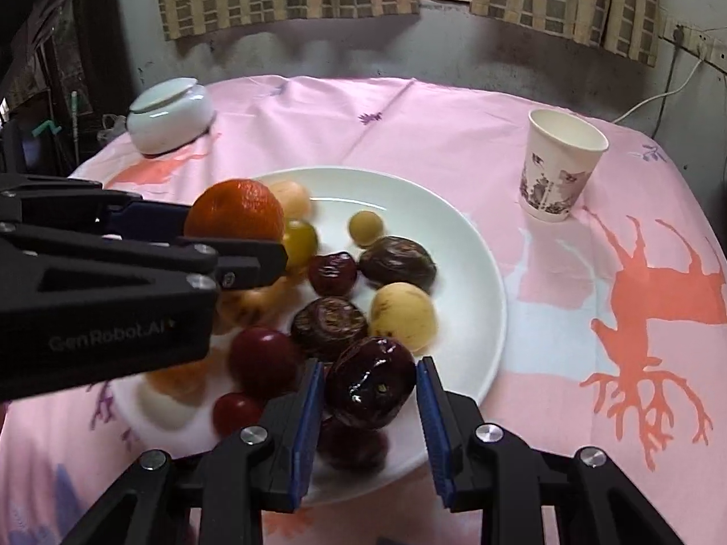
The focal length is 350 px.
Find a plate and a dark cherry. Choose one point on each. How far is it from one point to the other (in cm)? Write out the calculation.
Plate: pixel (467, 291), depth ~ 21.3 cm
Dark cherry: pixel (331, 273), depth ~ 21.7 cm
Difference in the image plane ~ 8.5 cm
Depth difference = 21.7 - 21.3 = 0.4 cm
Straight-line distance = sqrt(difference in the image plane**2 + depth difference**2) = sqrt(8.5**2 + 0.4**2) = 8.5 cm
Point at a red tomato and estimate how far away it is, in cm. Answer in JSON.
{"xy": [236, 410], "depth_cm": 14.9}
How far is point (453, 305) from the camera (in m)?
0.22
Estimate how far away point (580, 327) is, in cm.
20.2
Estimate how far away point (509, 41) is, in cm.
72.3
